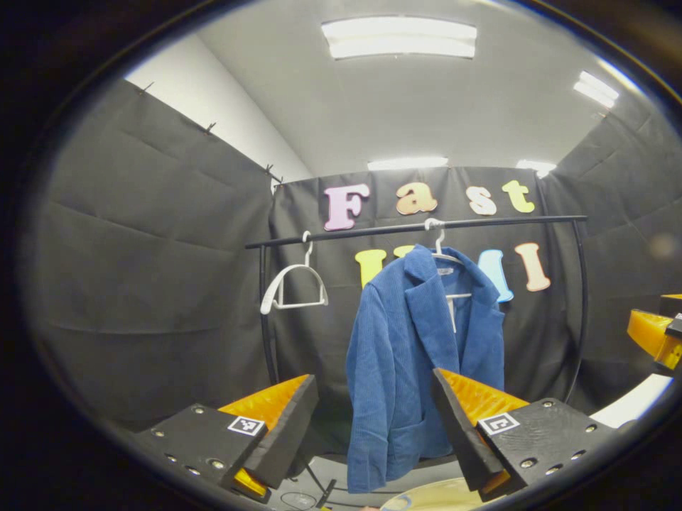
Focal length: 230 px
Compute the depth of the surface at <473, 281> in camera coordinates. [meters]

~0.472 m

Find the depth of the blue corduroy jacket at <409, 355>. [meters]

~0.381 m

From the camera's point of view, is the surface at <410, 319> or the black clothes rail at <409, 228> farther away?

the black clothes rail at <409, 228>

